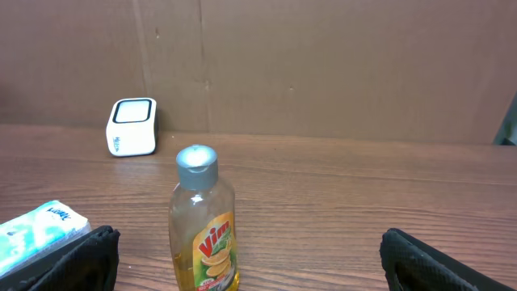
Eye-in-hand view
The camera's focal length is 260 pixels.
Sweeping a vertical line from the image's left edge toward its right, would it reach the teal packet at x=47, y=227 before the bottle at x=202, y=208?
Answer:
yes
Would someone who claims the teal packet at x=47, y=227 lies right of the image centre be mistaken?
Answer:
yes
